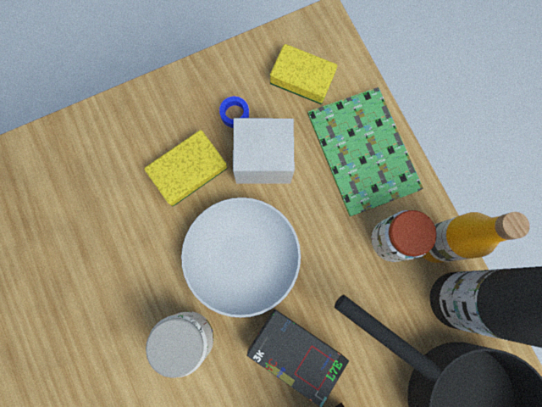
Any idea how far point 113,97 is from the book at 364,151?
approximately 43.1cm
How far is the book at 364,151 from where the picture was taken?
approximately 73.0cm
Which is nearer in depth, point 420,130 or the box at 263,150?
the box at 263,150
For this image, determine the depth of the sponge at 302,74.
approximately 72.6cm
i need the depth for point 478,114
approximately 158.4cm
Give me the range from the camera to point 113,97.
approximately 74.8cm
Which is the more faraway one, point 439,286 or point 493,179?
point 493,179
